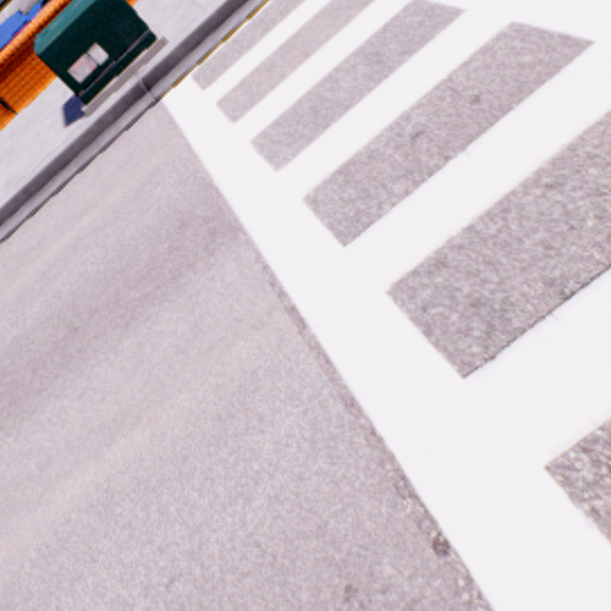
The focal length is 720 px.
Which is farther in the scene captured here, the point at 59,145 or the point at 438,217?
the point at 59,145

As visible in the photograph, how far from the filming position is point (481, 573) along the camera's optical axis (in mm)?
2942

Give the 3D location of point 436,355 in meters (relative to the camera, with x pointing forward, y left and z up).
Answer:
(3.70, -0.58, -0.21)

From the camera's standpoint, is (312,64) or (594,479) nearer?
(594,479)

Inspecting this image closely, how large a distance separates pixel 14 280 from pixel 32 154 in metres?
2.99

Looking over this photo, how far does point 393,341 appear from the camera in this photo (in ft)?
12.8

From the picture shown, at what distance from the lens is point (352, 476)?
139 inches

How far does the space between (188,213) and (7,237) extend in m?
4.00

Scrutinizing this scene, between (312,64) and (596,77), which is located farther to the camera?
(312,64)

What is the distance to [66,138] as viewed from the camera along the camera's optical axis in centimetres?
926

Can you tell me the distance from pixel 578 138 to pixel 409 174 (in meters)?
1.01

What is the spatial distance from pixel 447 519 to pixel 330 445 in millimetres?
737

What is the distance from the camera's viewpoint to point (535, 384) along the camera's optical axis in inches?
130

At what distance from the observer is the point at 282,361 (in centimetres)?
429

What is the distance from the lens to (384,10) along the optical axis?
6501mm

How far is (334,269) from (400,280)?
526mm

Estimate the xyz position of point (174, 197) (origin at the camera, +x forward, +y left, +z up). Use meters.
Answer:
(6.64, 1.26, 1.04)

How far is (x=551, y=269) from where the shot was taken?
3636 mm

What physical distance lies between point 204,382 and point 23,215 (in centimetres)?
560

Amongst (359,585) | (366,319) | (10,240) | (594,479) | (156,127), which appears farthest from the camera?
(10,240)

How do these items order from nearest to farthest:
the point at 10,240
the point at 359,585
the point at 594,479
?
the point at 594,479
the point at 359,585
the point at 10,240

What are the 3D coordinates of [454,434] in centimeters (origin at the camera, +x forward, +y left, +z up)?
(337, -60, -53)

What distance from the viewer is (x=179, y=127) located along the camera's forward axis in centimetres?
775
